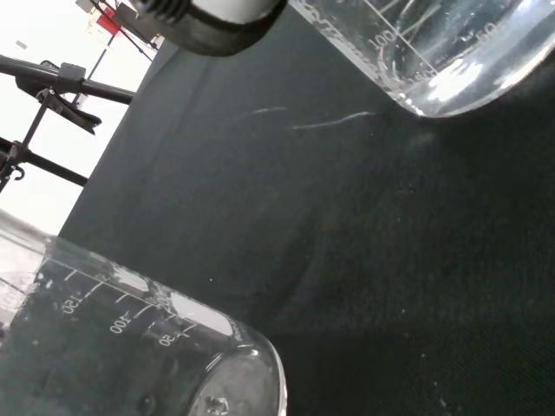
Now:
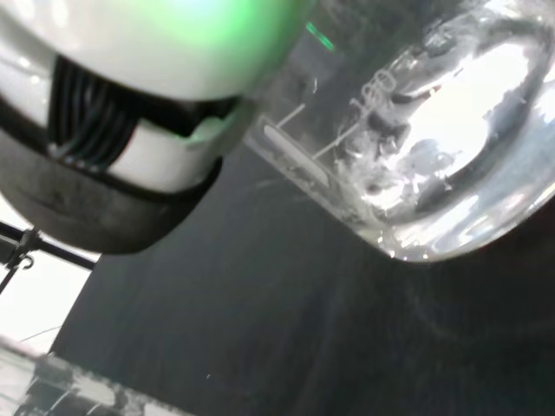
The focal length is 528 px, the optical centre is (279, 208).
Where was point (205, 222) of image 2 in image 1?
[203, 142]
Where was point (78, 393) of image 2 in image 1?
[119, 281]
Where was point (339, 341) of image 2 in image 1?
[330, 251]
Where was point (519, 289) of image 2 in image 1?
[483, 210]
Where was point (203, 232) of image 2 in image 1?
[201, 152]
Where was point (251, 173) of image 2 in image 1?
[249, 98]
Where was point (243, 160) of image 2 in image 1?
[241, 84]
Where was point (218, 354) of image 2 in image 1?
[219, 262]
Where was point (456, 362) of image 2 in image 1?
[426, 267]
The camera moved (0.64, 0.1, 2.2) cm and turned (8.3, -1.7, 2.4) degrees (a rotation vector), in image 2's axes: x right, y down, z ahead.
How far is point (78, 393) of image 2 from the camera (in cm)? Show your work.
Same point in image 1: (119, 281)
Lens distortion: small
Corrected for the turn = (119, 281) rotated by (-8.3, 1.7, -2.4) degrees = (136, 367)
Shift in x = 136 - 78 = 58 px
Pixels from centre = 136 - 279 = -143 px
Depth = (focal length * move right - pixels from centre * move ahead) / shift = (528 * 0.64 - (-143) * 2.2) / 58 = (337.92 - (-314.6)) / 58 = 652.52 / 58 = 11.3 cm
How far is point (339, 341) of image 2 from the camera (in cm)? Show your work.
Same point in image 1: (330, 251)
Lens distortion: small
Corrected for the turn = (330, 251) rotated by (-8.3, 1.7, -2.4) degrees = (351, 327)
Shift in y = 327 - 341 = -14 px
Pixels from centre = 327 - 208 = 119 px
Depth = (focal length * move down - pixels from centre * move ahead) / shift = (528 * 0.1 - 119 * 2.2) / (-14) = (52.8 - 261.8) / (-14) = -209 / (-14) = 14.9 cm
